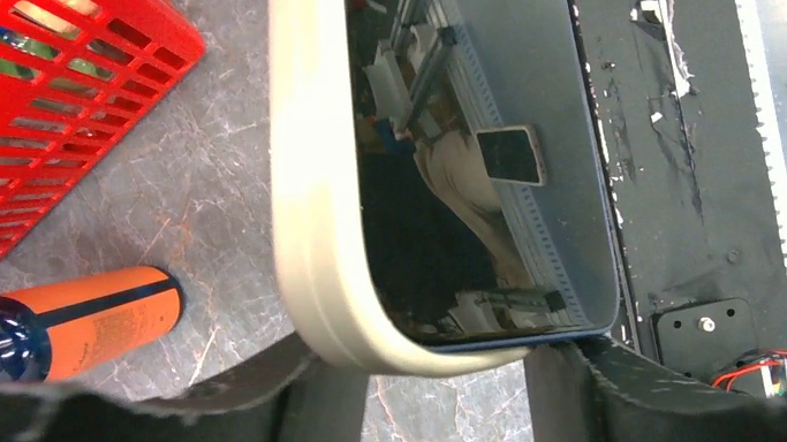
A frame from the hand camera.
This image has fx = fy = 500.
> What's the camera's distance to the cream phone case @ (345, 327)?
The camera is 63 mm from the cream phone case @ (345, 327).
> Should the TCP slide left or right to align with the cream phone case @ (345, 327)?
Left, I think.
